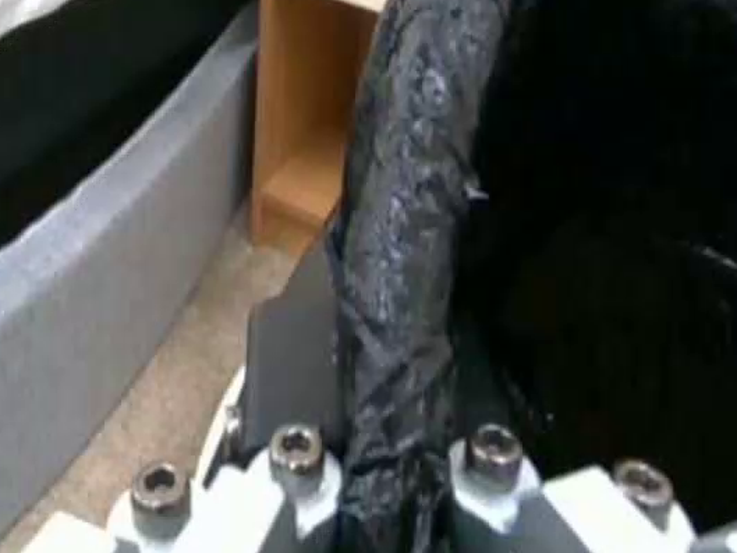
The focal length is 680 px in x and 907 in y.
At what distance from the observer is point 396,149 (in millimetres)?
108

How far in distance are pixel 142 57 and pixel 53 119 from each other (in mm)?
125

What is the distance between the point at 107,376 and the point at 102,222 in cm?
13.5

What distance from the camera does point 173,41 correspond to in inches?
28.35

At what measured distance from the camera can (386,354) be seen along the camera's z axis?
0.098 metres

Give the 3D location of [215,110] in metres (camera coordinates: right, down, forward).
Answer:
(-0.175, -0.141, 0.755)

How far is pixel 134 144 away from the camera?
649 mm

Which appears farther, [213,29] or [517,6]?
[213,29]

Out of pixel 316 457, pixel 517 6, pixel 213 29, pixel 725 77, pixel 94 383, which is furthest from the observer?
pixel 213 29

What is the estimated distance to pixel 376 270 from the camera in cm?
10.3

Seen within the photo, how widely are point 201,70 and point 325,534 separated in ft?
2.411

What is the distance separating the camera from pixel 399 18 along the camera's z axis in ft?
0.395

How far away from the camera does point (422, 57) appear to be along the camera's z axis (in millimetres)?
113

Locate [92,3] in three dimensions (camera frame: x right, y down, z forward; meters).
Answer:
(-0.247, -0.184, 0.583)

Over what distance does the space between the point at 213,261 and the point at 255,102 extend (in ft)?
0.538

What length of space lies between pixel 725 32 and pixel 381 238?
145 mm

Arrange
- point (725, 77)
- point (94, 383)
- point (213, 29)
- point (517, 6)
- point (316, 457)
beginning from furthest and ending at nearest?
1. point (213, 29)
2. point (94, 383)
3. point (725, 77)
4. point (517, 6)
5. point (316, 457)

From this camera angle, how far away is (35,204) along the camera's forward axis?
58.4 centimetres

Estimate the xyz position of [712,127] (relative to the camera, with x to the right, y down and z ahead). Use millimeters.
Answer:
(102, -34, 217)

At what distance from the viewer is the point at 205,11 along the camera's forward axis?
76.4 centimetres

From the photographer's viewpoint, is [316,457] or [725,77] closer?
[316,457]

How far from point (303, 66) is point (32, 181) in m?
0.395

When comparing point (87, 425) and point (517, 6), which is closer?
point (517, 6)
